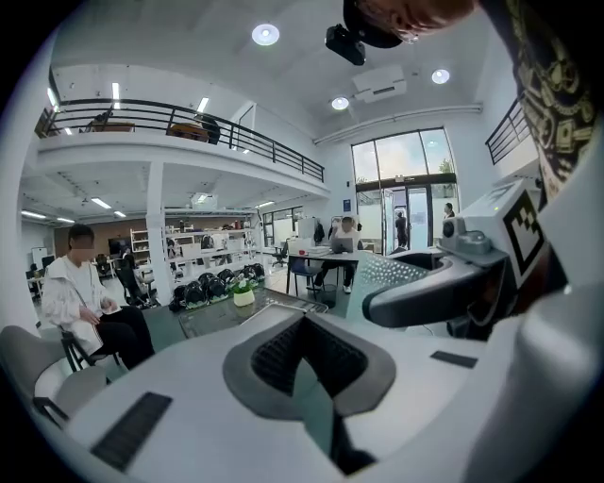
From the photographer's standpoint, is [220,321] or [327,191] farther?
[327,191]

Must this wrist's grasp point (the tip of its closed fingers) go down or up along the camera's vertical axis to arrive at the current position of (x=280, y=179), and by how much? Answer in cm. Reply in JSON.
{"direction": "up", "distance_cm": 168.9}

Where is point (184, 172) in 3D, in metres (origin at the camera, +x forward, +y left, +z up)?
(2.481, 2.673, 1.582)

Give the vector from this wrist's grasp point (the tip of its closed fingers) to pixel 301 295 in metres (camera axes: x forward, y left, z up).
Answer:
(2.135, 0.025, -0.835)

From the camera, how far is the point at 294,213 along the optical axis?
6745mm

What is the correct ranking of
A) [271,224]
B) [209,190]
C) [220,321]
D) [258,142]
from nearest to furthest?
[220,321], [258,142], [209,190], [271,224]

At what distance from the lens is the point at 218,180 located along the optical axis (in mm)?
3281

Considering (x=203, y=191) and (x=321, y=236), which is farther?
(x=321, y=236)

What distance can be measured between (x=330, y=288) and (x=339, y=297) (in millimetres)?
275

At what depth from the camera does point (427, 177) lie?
136.28 inches

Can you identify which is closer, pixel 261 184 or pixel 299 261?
pixel 299 261

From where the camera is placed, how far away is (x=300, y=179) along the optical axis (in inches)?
158.85

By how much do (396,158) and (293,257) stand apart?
496.6 cm

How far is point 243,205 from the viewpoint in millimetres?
6326

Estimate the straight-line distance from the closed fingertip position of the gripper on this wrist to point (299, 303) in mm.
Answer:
777

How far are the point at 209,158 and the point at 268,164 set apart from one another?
1376 mm

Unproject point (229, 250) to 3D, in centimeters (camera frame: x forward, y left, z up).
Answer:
(272.2, 148.8, -17.9)

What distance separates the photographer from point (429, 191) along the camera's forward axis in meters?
3.487

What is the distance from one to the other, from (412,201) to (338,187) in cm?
269.4

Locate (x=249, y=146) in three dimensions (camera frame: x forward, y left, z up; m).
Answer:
(3.135, 1.360, 2.453)

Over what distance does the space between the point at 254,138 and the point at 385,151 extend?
172.11 inches

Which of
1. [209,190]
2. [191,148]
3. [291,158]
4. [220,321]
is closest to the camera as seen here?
[220,321]

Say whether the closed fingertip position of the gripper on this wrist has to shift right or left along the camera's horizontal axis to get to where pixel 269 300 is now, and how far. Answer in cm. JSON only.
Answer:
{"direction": "left", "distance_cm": 21.9}

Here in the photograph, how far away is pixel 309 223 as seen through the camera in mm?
5516

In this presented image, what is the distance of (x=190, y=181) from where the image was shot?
3020mm

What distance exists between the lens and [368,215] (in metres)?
4.796

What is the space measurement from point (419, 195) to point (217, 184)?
608.8cm
